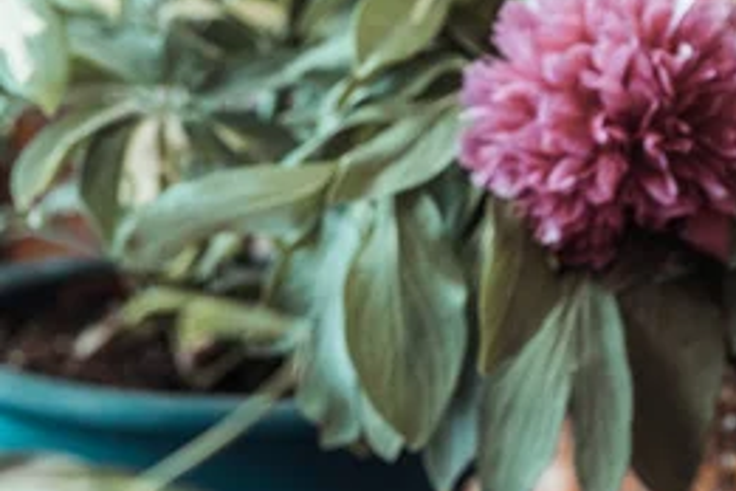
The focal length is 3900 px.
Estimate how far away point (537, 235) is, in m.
1.30
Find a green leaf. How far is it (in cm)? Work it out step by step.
Location: (407, 317)
Opposite edges: (404, 196), (413, 447)
Size in pixels = √((413 - 404)² + (447 - 196)²) = 251 px
Physical size ≈ 8.5 cm
Depth = focal length · physical size / size in pixels = 3900 · 8.5 / 251 = 132.1 cm
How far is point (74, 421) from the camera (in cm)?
147.5
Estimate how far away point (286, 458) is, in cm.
147.8
